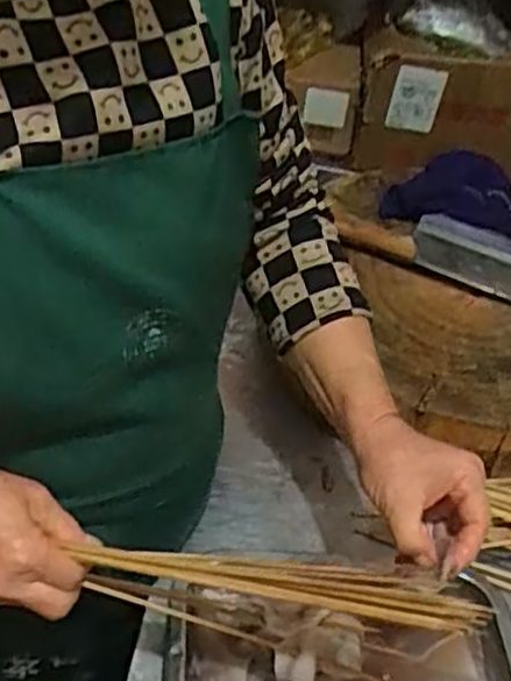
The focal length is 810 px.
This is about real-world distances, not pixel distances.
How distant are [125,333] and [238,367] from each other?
14.07 inches

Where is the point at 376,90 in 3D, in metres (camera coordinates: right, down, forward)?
(0.193, -0.399, 1.330)

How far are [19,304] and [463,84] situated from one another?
1.065 metres

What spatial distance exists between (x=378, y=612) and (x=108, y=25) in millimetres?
354

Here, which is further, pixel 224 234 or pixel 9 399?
pixel 224 234

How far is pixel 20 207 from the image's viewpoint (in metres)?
0.428

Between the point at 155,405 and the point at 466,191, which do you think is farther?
the point at 466,191

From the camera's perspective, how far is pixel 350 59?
147.0 cm

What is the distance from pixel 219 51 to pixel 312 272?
7.17 inches

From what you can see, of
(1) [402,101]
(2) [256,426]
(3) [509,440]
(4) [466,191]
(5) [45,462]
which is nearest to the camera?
(5) [45,462]

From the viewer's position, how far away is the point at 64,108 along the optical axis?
43.6 centimetres

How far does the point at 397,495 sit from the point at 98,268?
24.5 centimetres

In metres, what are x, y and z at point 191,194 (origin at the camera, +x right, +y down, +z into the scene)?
(-0.039, -0.087, 0.492)

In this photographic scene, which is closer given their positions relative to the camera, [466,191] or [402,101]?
[466,191]

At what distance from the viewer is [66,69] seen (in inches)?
17.07

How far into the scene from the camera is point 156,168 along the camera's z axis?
0.482 metres

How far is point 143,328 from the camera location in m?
0.500

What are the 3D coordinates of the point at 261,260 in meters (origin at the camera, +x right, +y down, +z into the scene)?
(0.004, -0.062, 0.634)

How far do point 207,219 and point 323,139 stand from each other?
3.294 ft

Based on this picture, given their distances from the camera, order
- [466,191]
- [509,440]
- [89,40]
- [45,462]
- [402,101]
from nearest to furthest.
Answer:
1. [89,40]
2. [45,462]
3. [509,440]
4. [466,191]
5. [402,101]

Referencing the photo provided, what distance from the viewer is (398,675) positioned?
0.593m

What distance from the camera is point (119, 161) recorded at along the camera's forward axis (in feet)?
1.527

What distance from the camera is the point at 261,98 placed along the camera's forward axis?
55.9 centimetres
